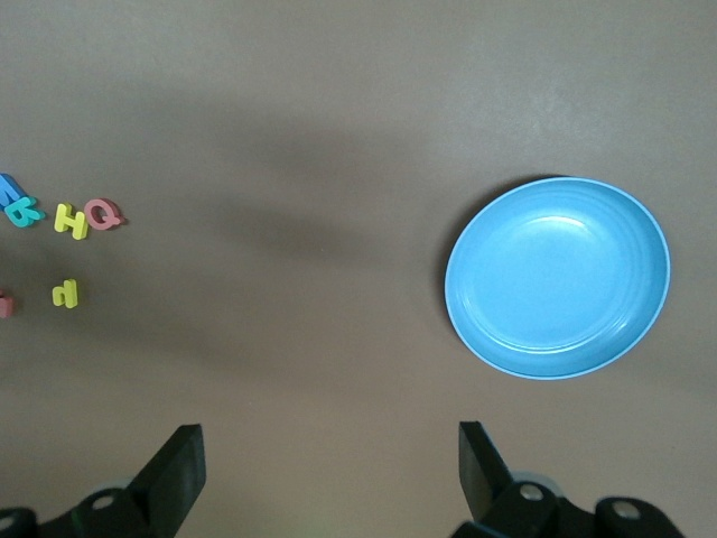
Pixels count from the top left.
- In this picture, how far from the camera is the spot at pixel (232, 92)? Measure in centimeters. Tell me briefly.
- Depth: 40 centimetres.
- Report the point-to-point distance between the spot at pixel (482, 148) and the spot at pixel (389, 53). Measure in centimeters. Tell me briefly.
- Around 12 centimetres.
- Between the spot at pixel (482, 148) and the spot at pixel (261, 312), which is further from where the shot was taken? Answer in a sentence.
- That's the spot at pixel (261, 312).
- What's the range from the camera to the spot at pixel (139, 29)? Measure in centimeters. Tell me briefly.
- 39 centimetres.
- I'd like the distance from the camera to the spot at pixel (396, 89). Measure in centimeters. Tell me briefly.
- Approximately 38 centimetres.
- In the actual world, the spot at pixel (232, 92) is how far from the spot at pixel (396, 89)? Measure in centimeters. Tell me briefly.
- Around 15 centimetres, point to point.
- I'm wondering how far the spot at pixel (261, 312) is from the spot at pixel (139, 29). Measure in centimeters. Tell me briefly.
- Looks like 29 centimetres.
